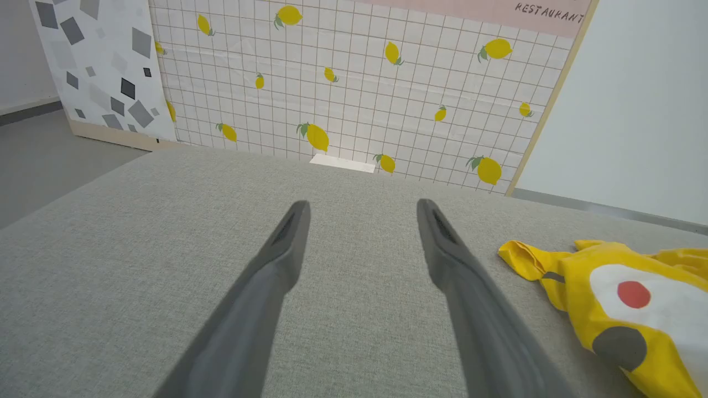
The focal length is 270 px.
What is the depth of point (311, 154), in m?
0.973
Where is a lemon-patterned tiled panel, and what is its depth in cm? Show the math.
Location: (354, 83)
Edge pixels: (162, 54), (541, 115)
Span in the image = √((541 − 162)² + (115 − 54)²) = 384 px
Actual span ≈ 121.5 cm
Depth = focal length × actual span ÷ span in the image = 270 × 121.5 ÷ 384 = 85.4 cm
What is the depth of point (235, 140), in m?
1.000
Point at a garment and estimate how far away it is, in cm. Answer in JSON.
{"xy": [619, 293], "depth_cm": 19.2}
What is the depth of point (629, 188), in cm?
98.7
